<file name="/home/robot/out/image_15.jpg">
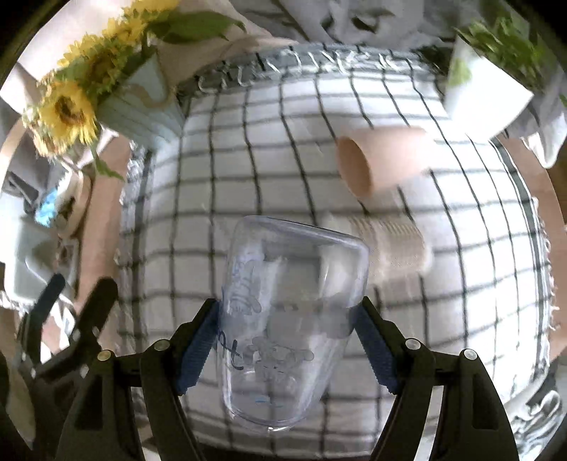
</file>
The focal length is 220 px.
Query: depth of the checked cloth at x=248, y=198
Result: 26 centimeters
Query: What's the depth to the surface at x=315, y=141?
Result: 27 centimeters
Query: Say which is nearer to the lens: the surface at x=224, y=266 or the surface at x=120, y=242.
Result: The surface at x=224, y=266
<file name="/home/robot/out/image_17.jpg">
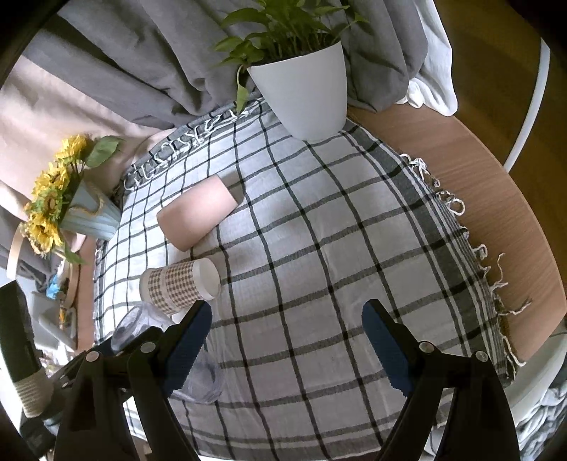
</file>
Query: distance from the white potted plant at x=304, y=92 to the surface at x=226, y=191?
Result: 17 centimeters
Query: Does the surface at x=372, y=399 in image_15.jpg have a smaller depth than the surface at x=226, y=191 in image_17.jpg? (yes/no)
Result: Yes
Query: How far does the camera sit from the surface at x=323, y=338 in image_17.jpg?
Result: 21 centimeters
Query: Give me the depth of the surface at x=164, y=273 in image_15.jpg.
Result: 26 centimeters
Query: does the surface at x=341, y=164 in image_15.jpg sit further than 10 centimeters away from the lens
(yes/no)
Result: Yes
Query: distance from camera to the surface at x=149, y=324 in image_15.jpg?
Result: 24 centimeters
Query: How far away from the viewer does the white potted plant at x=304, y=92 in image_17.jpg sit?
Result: 24 centimeters
